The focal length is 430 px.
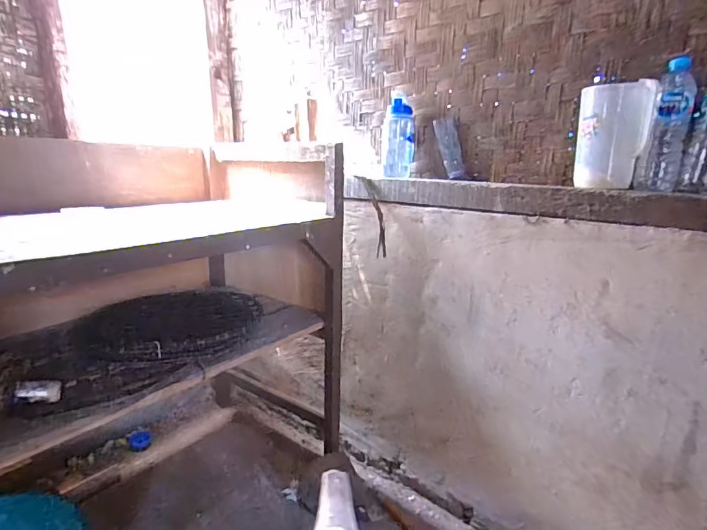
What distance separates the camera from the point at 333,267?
113.5 centimetres

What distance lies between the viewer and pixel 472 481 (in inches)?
41.41

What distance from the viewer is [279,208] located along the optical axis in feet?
3.585

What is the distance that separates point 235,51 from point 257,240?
1.999 feet

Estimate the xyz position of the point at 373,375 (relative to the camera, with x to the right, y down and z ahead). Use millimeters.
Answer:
(57, 317, 1226)

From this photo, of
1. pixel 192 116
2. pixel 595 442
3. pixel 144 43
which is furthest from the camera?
pixel 192 116

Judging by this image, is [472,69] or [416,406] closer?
[472,69]

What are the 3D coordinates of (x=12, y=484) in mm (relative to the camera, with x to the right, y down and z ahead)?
(-944, 610, 1184)

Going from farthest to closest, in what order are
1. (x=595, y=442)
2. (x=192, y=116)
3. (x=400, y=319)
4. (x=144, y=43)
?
(x=192, y=116) > (x=144, y=43) > (x=400, y=319) > (x=595, y=442)

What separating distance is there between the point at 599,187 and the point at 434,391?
61.2 centimetres

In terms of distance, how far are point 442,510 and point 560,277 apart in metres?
0.691

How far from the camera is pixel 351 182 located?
1.162m

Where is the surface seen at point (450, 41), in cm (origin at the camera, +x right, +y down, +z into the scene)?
(22.8, -52.5, 100.5)

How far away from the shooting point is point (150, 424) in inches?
55.61

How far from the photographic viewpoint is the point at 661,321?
2.524ft

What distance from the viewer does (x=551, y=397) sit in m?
0.903

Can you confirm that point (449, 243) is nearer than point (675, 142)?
No

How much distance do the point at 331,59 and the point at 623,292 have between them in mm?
980

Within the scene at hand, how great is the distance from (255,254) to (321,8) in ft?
2.497

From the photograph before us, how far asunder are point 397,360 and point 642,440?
0.561 metres

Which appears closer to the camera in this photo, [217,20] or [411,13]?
[411,13]

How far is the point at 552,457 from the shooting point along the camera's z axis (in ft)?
3.053

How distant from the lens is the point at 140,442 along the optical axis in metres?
1.353
